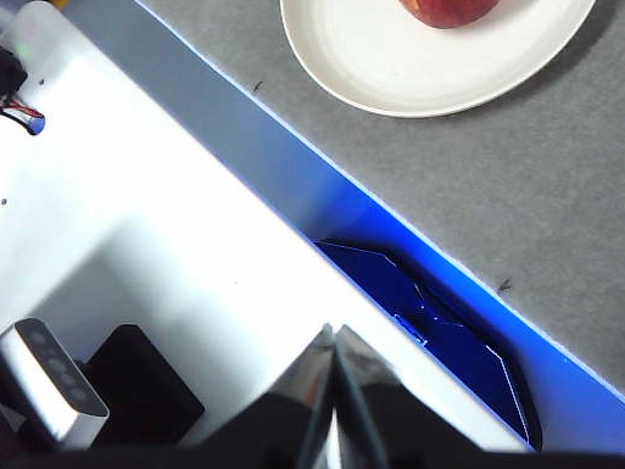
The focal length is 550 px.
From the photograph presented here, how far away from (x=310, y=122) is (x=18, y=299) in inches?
10.72

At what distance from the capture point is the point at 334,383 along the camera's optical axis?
11.4 cm

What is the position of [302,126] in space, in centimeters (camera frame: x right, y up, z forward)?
(-0.7, 7.4, 37.7)

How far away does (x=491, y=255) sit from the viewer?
316 mm

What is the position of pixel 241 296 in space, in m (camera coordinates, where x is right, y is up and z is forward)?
(-0.047, -0.042, 0.369)

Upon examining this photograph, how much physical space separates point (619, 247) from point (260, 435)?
273 mm

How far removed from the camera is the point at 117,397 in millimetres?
384

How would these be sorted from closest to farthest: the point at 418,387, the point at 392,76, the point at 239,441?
1. the point at 239,441
2. the point at 418,387
3. the point at 392,76

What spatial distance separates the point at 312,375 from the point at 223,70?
0.345 m

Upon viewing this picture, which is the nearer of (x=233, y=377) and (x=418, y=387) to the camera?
(x=418, y=387)

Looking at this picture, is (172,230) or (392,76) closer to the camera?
(392,76)

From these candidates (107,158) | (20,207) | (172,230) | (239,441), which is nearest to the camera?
(239,441)

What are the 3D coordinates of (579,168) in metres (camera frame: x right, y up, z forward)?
(0.151, 0.037, 0.306)

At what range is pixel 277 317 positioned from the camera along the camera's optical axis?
1.172 feet

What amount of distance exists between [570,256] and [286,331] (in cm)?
17.6

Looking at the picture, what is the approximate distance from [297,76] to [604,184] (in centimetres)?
21.0

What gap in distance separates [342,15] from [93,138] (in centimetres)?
21.6

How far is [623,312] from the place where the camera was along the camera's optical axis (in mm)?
286

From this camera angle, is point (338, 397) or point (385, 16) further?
point (385, 16)

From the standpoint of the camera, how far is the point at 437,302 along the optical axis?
0.999 m

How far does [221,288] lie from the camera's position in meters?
0.376

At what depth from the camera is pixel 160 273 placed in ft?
1.304

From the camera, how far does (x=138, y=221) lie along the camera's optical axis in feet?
1.352
